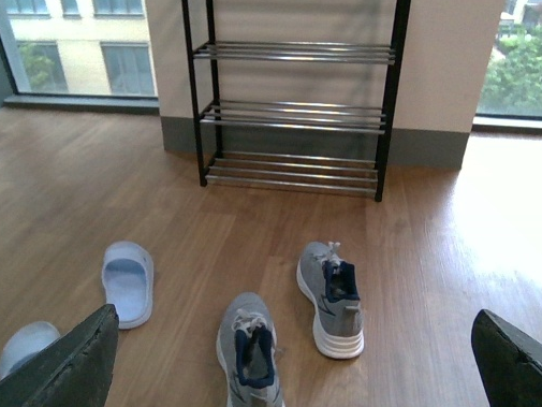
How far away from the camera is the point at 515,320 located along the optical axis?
0.791 meters

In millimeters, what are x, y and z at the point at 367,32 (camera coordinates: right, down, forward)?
(258, -457, 1171)

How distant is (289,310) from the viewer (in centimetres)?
81.7

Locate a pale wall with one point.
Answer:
(454, 47)

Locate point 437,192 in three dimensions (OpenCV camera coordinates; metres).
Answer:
(0.473, -0.030, 1.227)

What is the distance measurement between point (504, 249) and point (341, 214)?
0.387m

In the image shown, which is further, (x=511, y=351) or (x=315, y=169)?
(x=315, y=169)

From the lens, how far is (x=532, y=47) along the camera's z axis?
159.3 cm

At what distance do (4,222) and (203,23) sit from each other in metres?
0.769

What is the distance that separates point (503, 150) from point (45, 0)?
6.259ft

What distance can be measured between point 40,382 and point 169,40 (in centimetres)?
136.4

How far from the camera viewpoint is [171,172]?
132.8cm

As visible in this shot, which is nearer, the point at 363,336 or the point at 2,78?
the point at 363,336

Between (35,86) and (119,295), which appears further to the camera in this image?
(35,86)

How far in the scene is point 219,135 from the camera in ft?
4.768

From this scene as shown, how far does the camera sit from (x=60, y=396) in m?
0.071

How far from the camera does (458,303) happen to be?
0.827 meters

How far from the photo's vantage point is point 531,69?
1.618 metres
